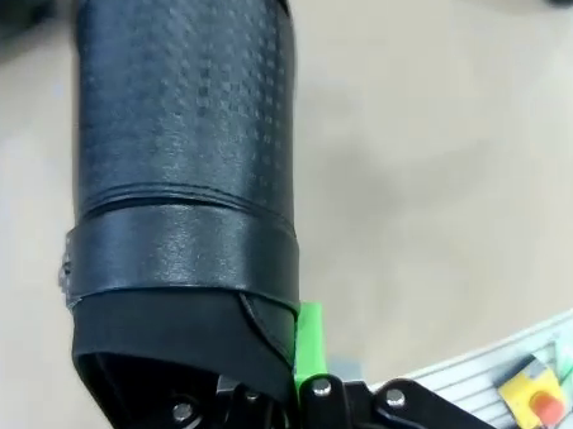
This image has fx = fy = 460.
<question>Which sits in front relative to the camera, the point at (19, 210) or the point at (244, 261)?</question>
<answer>Closer: the point at (244, 261)</answer>
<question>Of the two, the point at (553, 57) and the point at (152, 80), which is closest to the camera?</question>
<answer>That would be the point at (152, 80).</answer>
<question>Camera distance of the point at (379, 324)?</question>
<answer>Close to 16.2 in.</answer>
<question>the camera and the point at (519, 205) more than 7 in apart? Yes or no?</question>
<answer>yes</answer>
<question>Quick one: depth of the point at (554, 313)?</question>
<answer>Around 16.7 in.</answer>
